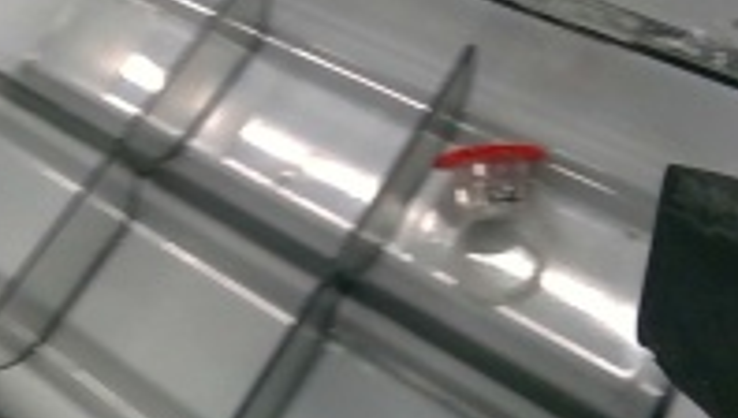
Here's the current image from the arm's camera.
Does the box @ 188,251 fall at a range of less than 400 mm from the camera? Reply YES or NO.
YES
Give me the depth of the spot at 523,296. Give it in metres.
0.185 m
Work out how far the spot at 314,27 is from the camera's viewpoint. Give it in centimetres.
21.6 cm
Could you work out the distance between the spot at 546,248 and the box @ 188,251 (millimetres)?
82 mm
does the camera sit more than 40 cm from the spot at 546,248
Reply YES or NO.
NO
